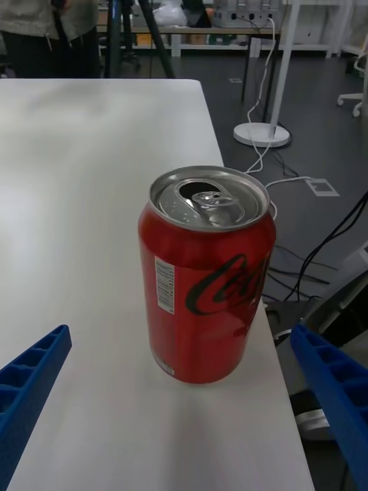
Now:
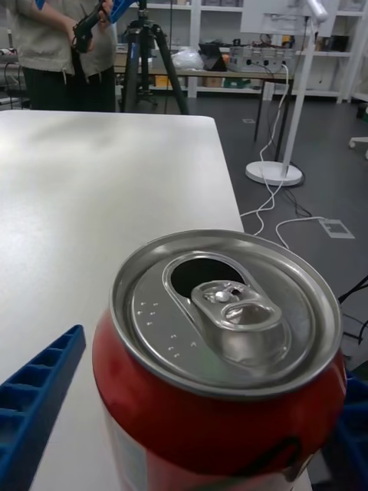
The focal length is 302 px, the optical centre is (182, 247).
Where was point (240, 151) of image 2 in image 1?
[227, 113]
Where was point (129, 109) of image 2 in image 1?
[115, 73]
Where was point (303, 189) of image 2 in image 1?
[291, 149]
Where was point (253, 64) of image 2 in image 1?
[238, 19]
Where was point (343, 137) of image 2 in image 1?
[332, 94]
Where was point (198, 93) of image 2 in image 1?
[182, 51]
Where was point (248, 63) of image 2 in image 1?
[233, 17]
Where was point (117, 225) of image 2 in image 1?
[119, 185]
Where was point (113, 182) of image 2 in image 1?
[110, 147]
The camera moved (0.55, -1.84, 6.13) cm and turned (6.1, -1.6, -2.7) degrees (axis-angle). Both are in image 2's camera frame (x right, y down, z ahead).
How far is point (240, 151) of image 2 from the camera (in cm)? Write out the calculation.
Match in image 1: (227, 113)
Lens distortion: small
Corrected for the turn = (227, 113) rotated by (-6.1, 1.6, 2.7) degrees = (239, 152)
Shift in x = 239 - 240 = -1 px, too small to triangulate
Depth ≈ 306.6 cm
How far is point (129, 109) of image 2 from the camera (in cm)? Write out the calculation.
Match in image 1: (115, 73)
Lens distortion: small
Corrected for the turn = (115, 73) rotated by (-6.1, 1.6, 2.7) degrees = (134, 112)
Shift in x = 134 - 129 = 5 px, too small to triangulate
Depth ≈ 121.7 cm
